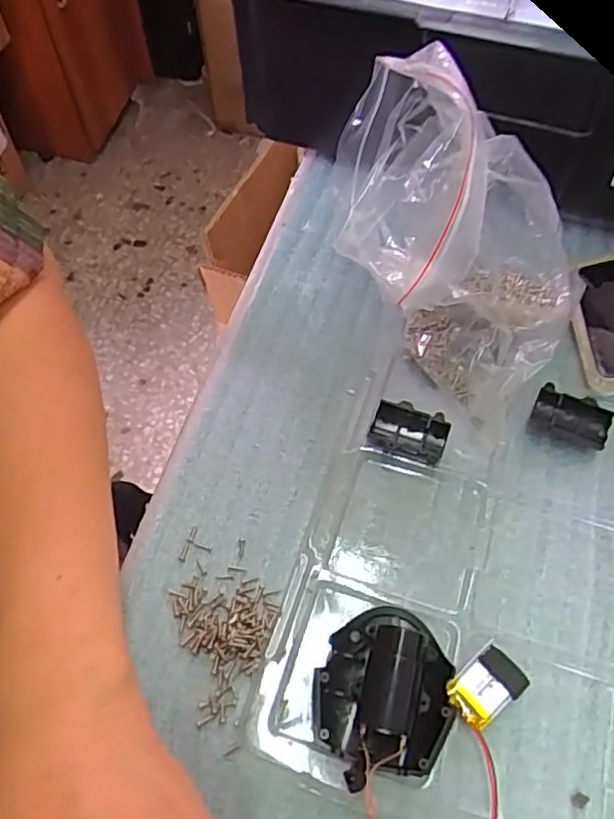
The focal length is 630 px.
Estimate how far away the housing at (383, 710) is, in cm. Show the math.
Edges: (360, 613), (360, 791)
Actual size ~ 7.1 cm
Apparent size = 791 - 613 = 178 px
Depth = focal length * actual size / apparent size = 630 * 7.1 / 178 = 25.1 cm
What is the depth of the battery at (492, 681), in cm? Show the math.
Edges: (460, 716), (515, 663)
Actual size ~ 3.1 cm
Apparent size = sqrt((515 - 460)**2 + (716 - 663)**2) = 76 px
Depth = focal length * actual size / apparent size = 630 * 3.1 / 76 = 25.7 cm
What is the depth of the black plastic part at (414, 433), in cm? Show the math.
Edges: (372, 420), (446, 444)
Actual size ~ 3.9 cm
Apparent size = sqrt((446 - 372)**2 + (444 - 420)**2) = 78 px
Depth = focal length * actual size / apparent size = 630 * 3.9 / 78 = 31.5 cm
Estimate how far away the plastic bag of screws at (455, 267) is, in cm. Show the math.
Edges: (437, 41), (491, 442)
Actual size ~ 19.1 cm
Apparent size = sqrt((491 - 437)**2 + (442 - 41)**2) = 405 px
Depth = focal length * actual size / apparent size = 630 * 19.1 / 405 = 29.7 cm
